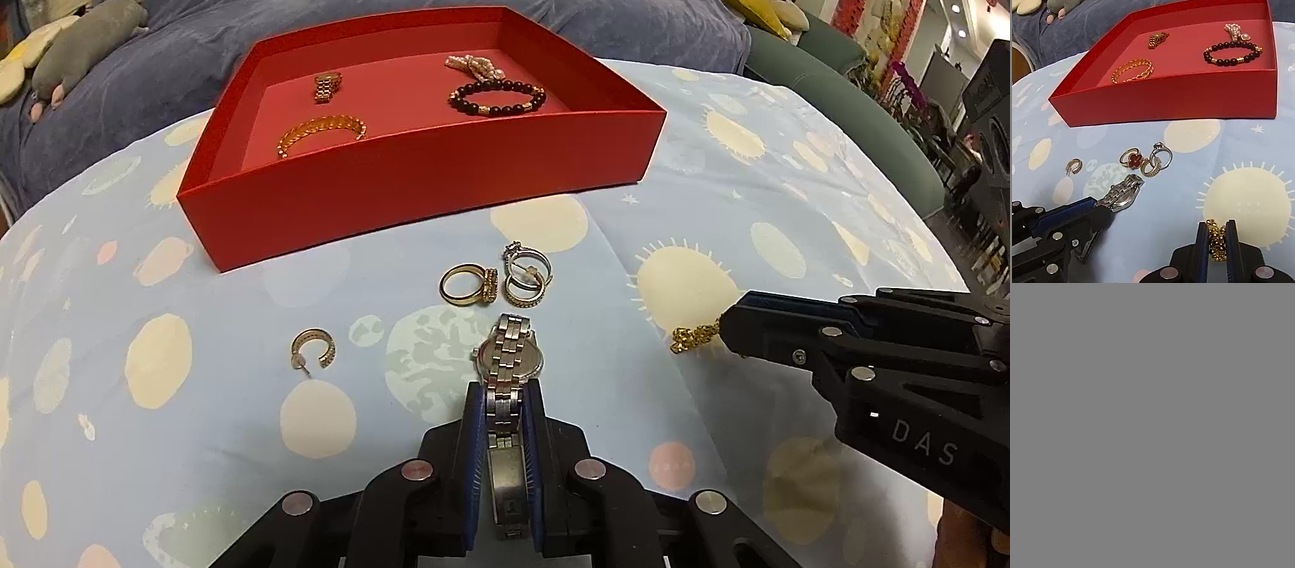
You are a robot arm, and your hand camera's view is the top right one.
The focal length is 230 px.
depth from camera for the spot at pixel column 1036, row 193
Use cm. 23.4
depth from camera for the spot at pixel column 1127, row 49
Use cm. 37.7
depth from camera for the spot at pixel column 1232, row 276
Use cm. 7.2
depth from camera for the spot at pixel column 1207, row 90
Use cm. 17.7
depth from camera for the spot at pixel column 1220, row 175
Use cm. 16.4
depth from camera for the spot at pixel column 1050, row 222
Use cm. 14.9
